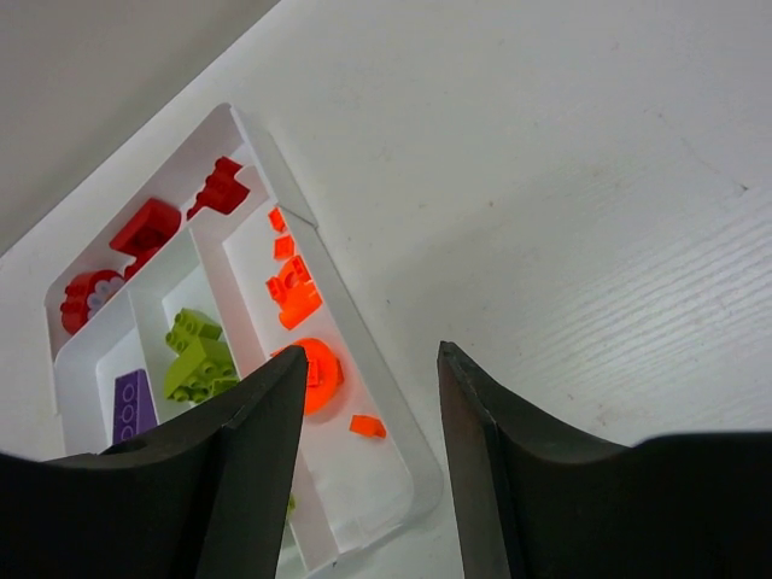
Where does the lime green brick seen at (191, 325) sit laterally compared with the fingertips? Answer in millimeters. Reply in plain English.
Lining my fingers up with the lime green brick seen at (191, 325) takes a sideways move of 142 mm left.

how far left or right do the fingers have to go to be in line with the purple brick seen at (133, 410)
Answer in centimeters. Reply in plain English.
The TCP must translate sideways to align with the purple brick seen at (133, 410), by 19.0 cm left.

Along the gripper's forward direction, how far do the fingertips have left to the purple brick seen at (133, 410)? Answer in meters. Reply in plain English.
The gripper's remaining advance to be level with the purple brick seen at (133, 410) is 0.084 m.

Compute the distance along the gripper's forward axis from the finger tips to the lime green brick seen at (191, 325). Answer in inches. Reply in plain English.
To be level with the lime green brick seen at (191, 325), the gripper must still advance 5.1 in.

